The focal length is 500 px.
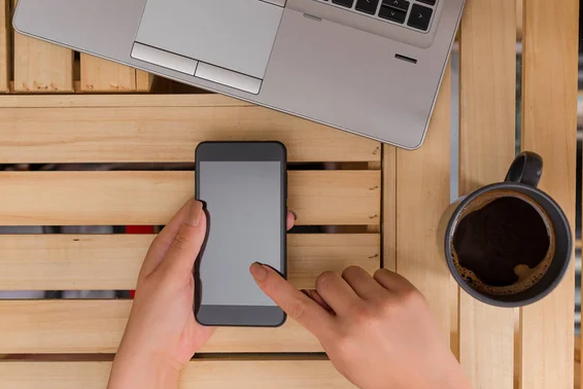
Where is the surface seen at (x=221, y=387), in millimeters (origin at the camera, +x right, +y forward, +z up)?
(-79, 562, -220)

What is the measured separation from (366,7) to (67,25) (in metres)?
0.31

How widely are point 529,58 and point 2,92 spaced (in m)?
0.59

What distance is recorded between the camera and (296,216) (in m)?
0.56

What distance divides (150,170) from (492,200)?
0.38m

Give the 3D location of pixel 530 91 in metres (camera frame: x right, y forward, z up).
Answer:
(0.26, 0.54, 0.11)

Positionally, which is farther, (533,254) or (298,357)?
(298,357)

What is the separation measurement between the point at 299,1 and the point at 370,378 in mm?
378

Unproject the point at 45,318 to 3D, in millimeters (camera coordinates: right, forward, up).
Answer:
(-283, 568, -143)

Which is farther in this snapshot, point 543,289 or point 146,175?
point 146,175

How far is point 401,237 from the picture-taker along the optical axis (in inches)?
21.7

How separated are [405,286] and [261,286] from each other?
145 mm

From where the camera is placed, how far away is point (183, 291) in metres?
0.56

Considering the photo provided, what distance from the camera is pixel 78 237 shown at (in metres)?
0.57

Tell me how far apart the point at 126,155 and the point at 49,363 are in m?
0.26

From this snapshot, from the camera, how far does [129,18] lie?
0.52 metres

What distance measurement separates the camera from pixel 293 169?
0.58 metres

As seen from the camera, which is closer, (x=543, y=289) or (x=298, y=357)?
(x=543, y=289)

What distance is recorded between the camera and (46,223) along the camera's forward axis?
56cm

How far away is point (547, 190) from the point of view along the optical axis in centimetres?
54

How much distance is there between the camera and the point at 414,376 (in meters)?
0.48
